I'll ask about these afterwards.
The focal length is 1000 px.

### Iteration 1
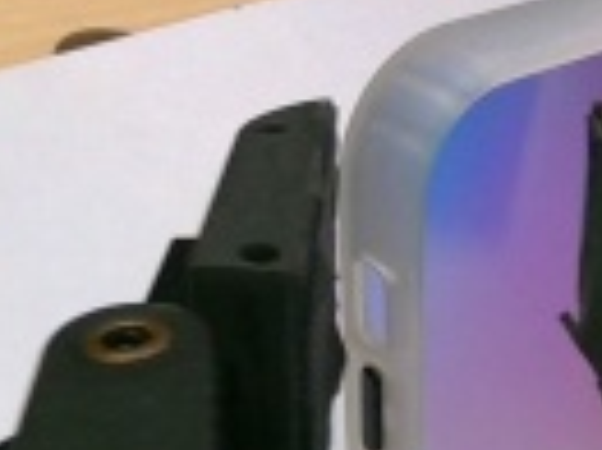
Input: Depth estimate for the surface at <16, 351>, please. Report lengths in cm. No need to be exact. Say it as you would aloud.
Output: Thirty-one centimetres.
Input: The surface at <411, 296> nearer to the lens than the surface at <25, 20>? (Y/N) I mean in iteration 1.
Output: Y.
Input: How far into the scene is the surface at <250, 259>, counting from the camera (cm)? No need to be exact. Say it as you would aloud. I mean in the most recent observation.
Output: Eight centimetres.

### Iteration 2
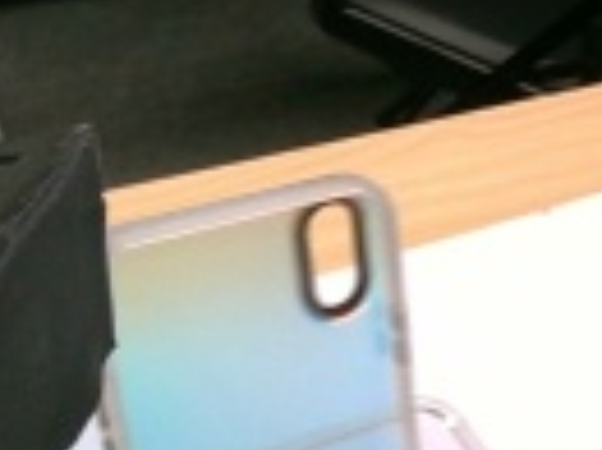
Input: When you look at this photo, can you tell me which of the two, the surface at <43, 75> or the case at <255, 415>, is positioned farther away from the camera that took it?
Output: The surface at <43, 75>.
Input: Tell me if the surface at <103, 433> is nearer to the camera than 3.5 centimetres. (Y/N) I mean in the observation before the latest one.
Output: N.
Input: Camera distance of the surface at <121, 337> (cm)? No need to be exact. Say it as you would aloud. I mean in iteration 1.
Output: Eight centimetres.
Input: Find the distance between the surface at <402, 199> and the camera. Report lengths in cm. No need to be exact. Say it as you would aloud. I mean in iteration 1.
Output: Nine centimetres.
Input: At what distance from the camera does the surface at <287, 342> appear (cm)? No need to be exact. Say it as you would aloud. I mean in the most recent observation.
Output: Twenty-three centimetres.
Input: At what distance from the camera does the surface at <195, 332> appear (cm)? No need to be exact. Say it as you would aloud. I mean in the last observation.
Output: Twenty-two centimetres.
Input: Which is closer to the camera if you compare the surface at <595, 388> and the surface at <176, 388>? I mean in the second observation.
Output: The surface at <176, 388>.
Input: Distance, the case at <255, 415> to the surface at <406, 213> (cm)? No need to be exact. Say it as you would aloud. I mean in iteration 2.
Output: Twenty-five centimetres.
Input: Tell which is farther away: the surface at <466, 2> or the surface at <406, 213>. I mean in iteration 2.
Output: The surface at <466, 2>.
